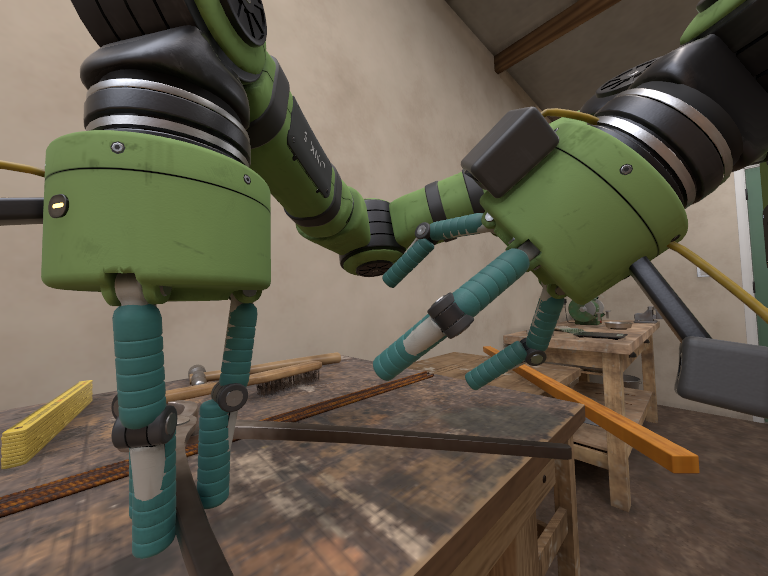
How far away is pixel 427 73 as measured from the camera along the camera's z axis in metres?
1.409

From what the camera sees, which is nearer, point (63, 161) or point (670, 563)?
point (63, 161)

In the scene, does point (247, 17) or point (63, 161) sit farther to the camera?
point (247, 17)

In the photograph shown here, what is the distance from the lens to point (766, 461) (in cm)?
176.7

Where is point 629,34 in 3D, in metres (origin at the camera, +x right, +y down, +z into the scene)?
(1.487, -1.536, 1.781)

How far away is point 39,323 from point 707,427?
143.77 inches

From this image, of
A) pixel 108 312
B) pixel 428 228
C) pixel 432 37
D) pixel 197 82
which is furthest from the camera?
pixel 432 37

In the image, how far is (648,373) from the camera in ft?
7.722

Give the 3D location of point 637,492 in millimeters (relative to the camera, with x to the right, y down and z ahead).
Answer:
(1318, 1063, 1528)

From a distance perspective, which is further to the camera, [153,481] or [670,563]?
[670,563]

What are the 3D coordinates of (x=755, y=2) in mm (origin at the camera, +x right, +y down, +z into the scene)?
(136, -105, 108)

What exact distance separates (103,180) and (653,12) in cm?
268.8

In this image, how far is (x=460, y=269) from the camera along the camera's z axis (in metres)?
1.520

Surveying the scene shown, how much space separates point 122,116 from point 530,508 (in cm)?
48.8

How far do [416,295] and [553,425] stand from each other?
3.096 feet

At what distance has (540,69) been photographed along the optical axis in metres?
2.036

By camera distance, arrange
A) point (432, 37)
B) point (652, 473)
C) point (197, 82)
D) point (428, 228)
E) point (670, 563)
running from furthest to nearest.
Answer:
1. point (652, 473)
2. point (432, 37)
3. point (670, 563)
4. point (428, 228)
5. point (197, 82)

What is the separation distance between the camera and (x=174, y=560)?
175mm

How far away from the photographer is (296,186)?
234 mm

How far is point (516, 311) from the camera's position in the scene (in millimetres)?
1955

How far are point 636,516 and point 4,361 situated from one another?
7.313 ft

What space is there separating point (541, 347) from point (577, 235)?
96mm

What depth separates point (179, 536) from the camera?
114 mm
